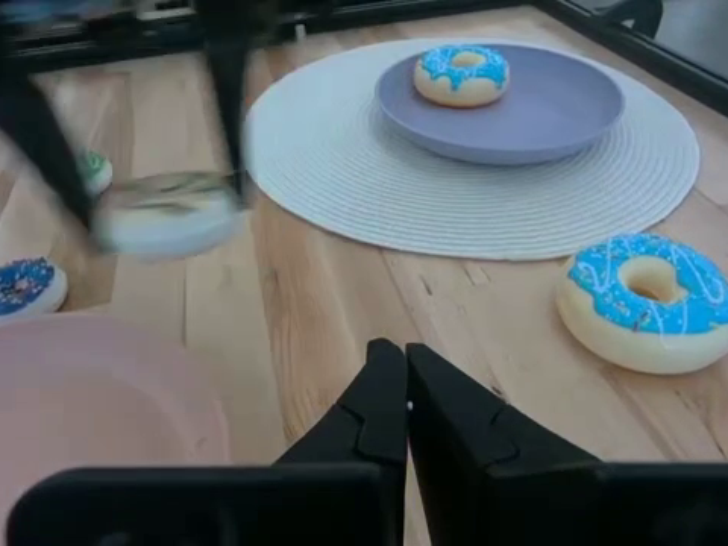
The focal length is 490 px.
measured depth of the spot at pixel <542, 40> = 56.6 cm
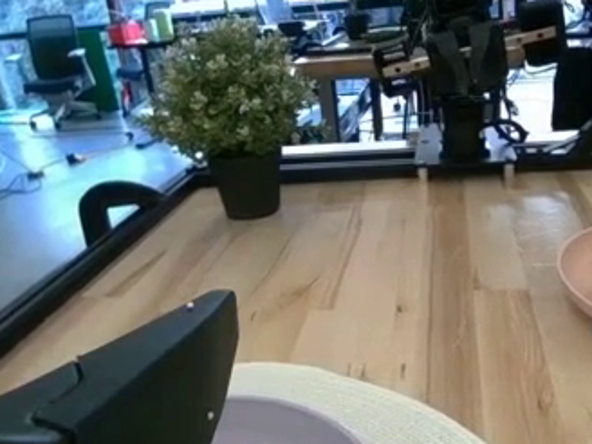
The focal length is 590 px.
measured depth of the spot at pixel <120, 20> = 415.7 cm
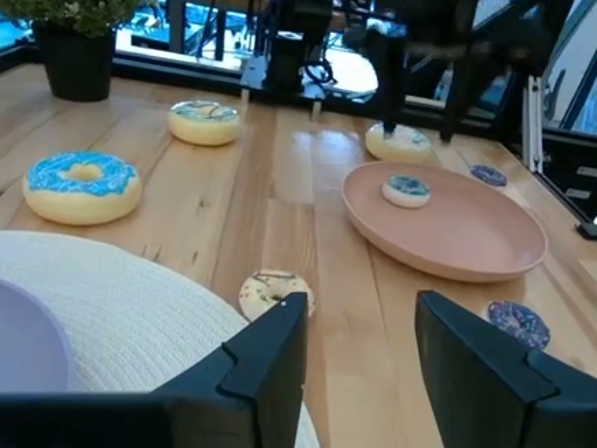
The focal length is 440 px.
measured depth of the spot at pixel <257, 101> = 66.7 cm
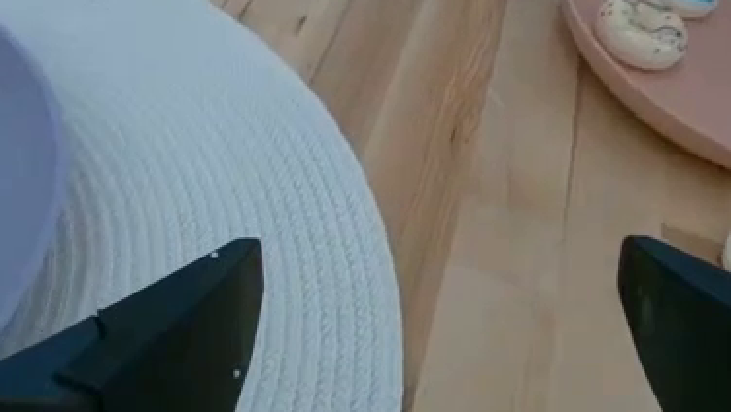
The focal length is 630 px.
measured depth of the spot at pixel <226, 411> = 9.4 cm
